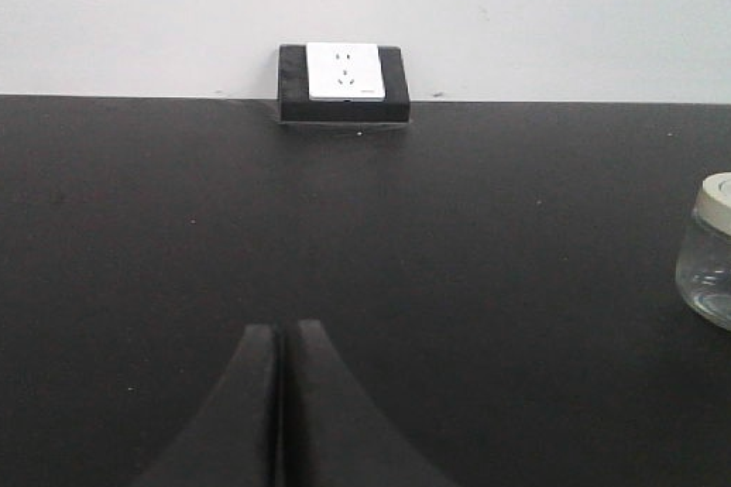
**Question:** How far to go forward till I'm level with the lid @ (x=723, y=201), in inches?
**Answer:** 11 in

**Question:** How far left or right of the fingertips is the lid @ (x=723, y=201), in inches?
**Answer:** right 10 in

